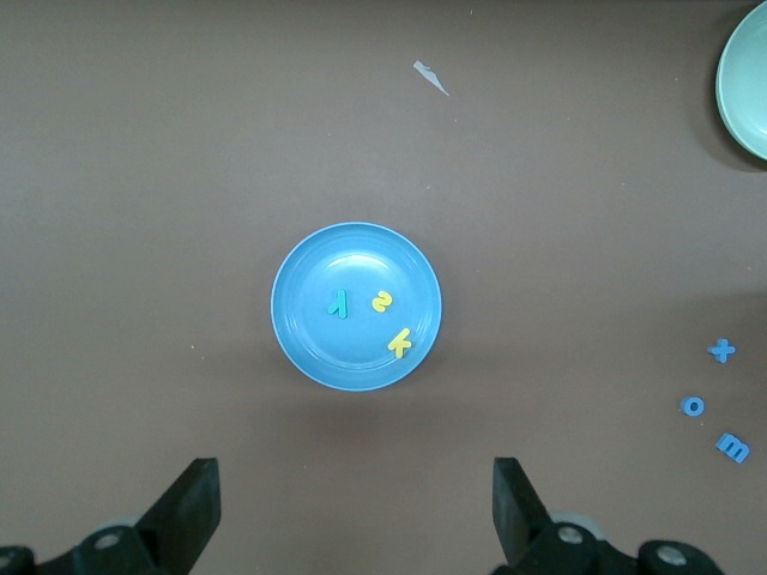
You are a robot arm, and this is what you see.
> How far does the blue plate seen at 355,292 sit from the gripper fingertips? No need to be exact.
Approximately 40 centimeters.
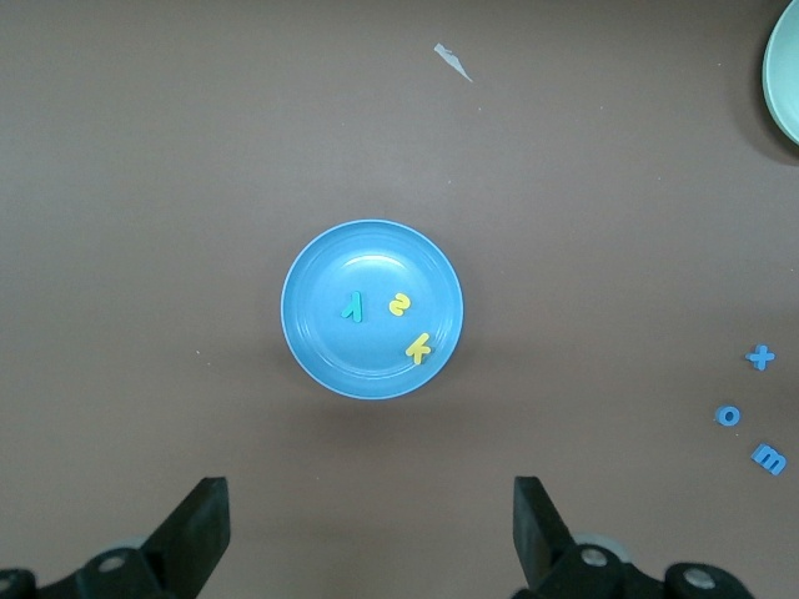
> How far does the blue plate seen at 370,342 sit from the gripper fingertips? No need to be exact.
Approximately 39 centimeters.
